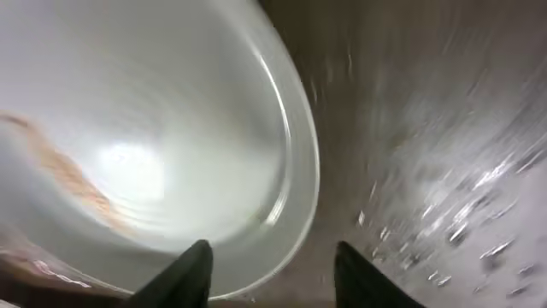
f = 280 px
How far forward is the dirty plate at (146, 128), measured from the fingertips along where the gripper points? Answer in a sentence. To be level with the dirty plate at (146, 128), the gripper must still advance 5.2cm.
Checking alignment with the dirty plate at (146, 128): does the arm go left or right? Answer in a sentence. The lateral correction needed for the dirty plate at (146, 128) is to the left.
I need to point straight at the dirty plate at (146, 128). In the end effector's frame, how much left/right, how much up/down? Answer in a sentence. To center the dirty plate at (146, 128) on the tool axis, the gripper moves 5.9cm to the left and 2.7cm up.
